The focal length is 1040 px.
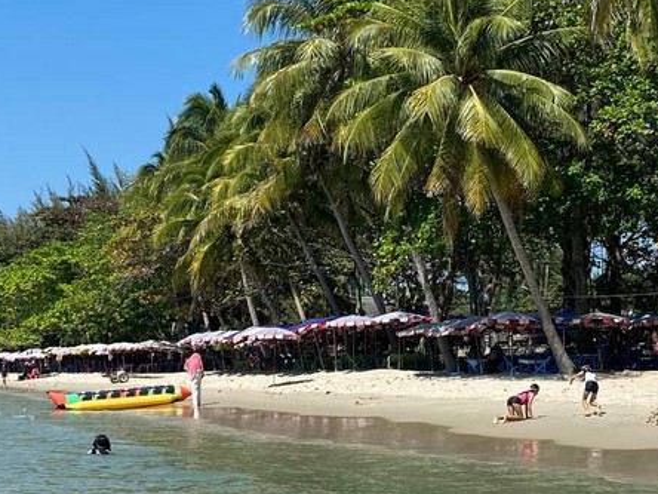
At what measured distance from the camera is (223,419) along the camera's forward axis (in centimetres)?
2764

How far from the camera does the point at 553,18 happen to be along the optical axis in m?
29.6

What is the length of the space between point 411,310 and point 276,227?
6.42m

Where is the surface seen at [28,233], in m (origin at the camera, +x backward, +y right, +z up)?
(-78.74, -22.72, 0.96)

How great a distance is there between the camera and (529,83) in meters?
25.5

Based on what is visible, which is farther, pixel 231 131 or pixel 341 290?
pixel 341 290

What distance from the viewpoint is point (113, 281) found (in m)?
55.1

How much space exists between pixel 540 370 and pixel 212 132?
2155cm

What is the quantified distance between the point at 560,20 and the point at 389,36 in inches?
208

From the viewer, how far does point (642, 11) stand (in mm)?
23352

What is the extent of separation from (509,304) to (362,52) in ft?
71.6

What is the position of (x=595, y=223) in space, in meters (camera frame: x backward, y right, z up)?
(-31.39, 8.06, 0.70)

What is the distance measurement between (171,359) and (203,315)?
6249 mm

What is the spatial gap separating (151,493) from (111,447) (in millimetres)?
7271

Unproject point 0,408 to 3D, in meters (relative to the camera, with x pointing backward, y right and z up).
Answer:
(-37.79, -12.02, -5.93)

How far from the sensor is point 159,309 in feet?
194

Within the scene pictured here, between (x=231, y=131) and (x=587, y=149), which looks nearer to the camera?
(x=587, y=149)

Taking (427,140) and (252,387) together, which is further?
(252,387)

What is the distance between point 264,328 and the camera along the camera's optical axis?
128ft

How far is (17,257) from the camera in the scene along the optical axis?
7728 centimetres

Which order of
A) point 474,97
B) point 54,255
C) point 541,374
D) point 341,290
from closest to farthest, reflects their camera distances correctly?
point 474,97, point 541,374, point 341,290, point 54,255

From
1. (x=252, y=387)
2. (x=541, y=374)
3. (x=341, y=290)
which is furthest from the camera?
(x=341, y=290)

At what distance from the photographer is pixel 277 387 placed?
1422 inches
